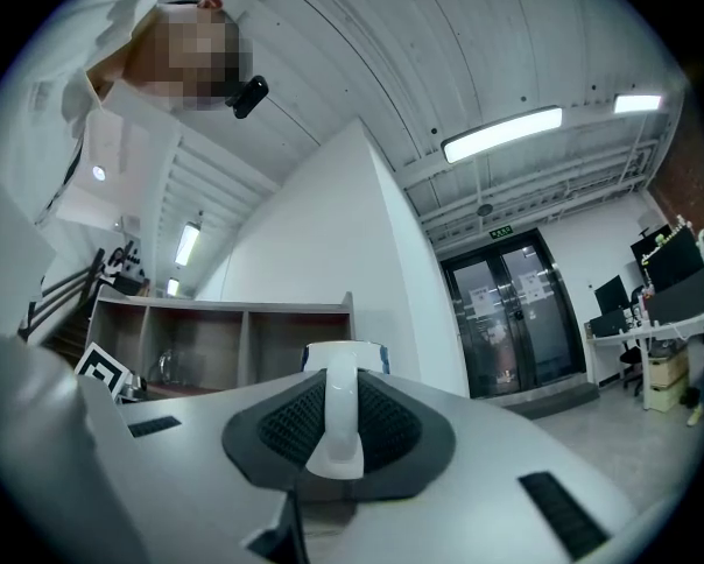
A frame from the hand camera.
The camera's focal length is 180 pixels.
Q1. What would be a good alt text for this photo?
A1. A fisheye view of a bright white-walled workspace, with a person leaning in at the upper left.

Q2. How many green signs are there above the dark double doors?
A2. One

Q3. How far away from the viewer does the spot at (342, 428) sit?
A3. 97 millimetres

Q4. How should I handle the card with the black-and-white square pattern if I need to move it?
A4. Hold it by the edges, without bending it

